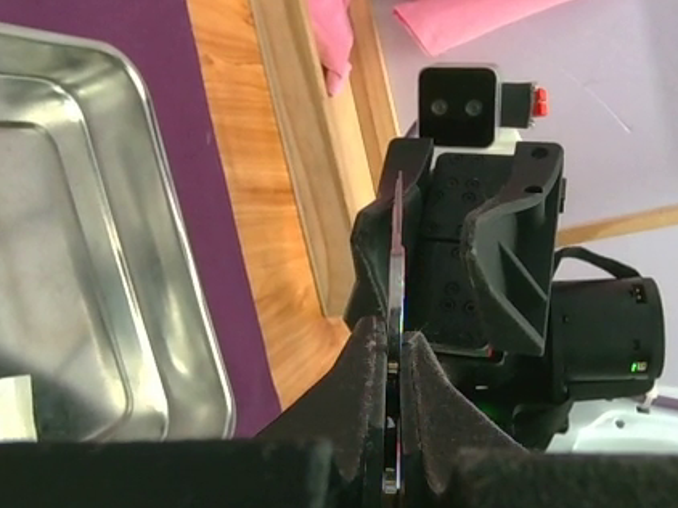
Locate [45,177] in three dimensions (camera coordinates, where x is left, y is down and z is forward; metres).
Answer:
(0.157, -0.041, 0.351)

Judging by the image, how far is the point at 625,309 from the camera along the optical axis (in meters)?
0.313

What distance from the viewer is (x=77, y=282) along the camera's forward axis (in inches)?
14.07

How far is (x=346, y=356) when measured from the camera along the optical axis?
12.0 cm

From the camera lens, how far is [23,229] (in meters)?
0.332

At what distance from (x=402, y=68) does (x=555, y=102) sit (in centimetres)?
19.9

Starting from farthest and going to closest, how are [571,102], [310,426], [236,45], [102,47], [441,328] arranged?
[571,102], [236,45], [102,47], [441,328], [310,426]

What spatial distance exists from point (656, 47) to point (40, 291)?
674 mm

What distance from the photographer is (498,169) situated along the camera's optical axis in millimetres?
288

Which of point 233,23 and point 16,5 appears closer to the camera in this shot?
point 16,5

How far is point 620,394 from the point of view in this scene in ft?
1.061

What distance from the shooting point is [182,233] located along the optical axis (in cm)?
37.7

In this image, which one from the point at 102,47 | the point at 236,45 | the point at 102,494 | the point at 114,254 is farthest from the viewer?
the point at 236,45

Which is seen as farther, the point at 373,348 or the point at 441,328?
the point at 441,328

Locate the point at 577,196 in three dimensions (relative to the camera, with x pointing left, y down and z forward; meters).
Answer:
(-0.292, -0.070, 0.745)

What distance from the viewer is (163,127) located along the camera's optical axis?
45.0 centimetres

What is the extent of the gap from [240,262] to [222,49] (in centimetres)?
19.0

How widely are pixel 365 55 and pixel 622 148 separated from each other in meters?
0.338

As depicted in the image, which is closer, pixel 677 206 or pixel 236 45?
pixel 236 45

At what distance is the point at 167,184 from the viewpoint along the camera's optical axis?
0.374 metres

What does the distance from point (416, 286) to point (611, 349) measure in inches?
4.67

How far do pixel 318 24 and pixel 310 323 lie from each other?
1.122 ft

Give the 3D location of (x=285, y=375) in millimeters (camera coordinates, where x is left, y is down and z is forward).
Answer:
(45, 104, 540)
